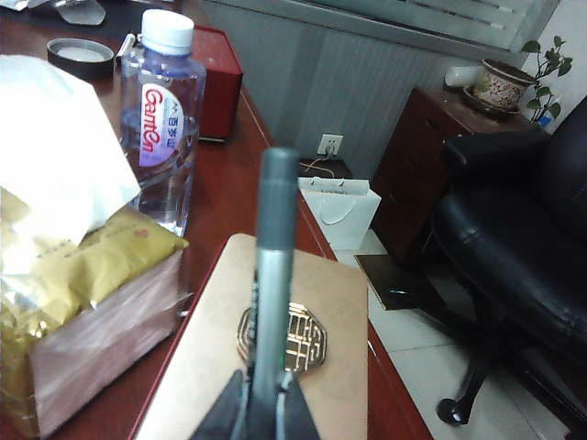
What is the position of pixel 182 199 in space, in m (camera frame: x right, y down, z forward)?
(-0.099, -0.018, 0.348)

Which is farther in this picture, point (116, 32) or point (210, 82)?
point (116, 32)

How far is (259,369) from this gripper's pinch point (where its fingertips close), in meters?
0.006

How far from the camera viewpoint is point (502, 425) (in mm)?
1184

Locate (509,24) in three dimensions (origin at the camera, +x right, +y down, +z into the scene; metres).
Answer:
(0.769, -0.728, 1.545)

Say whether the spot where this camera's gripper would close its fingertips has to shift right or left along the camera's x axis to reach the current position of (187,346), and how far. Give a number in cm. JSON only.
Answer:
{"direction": "left", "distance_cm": 4.2}

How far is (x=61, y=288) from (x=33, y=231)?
1.57 inches

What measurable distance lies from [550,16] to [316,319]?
1.772 meters

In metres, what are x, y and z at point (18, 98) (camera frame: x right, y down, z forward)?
(-0.152, -0.066, 0.225)

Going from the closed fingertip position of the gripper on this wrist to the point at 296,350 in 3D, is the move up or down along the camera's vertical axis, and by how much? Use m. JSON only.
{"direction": "down", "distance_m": 0.023}

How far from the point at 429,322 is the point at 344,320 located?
131.6cm

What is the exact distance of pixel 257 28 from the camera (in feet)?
4.166

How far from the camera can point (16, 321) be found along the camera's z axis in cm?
18.0

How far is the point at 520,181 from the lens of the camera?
130.8 cm

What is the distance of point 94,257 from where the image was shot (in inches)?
8.50

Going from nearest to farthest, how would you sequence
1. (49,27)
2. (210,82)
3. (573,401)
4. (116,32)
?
(210,82) < (49,27) < (116,32) < (573,401)

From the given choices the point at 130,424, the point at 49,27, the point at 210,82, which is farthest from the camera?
the point at 49,27

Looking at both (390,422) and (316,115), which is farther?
(316,115)

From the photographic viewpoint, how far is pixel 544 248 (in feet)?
3.433

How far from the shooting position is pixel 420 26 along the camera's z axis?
1.430m

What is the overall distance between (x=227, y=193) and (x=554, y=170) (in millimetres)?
1159

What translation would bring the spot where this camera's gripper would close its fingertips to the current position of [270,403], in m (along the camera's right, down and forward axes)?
(0.003, 0.002, -0.005)

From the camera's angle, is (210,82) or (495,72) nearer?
(210,82)

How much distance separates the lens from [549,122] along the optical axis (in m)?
1.435

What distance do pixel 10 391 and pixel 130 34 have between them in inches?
28.18

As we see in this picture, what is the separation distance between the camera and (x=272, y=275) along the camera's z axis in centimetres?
9.1

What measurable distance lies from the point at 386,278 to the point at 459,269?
51.1cm
